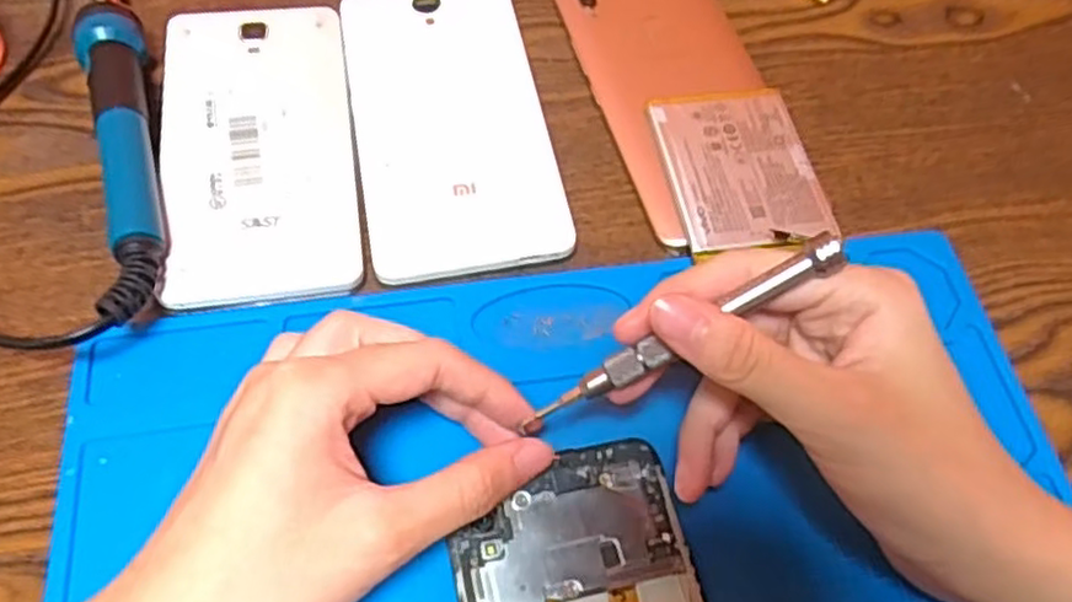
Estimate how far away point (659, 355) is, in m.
0.236
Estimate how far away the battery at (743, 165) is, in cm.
32.8
